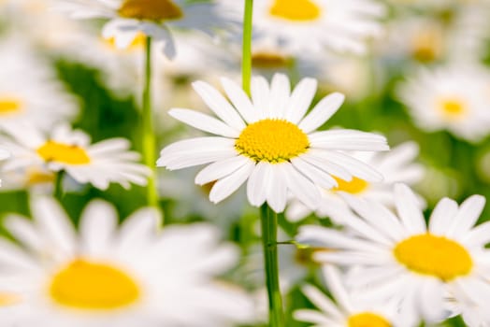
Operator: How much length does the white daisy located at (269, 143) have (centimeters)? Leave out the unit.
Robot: 5
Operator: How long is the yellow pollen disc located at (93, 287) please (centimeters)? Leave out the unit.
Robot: 2
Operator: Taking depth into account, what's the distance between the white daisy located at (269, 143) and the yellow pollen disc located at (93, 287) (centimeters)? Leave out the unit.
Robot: 8
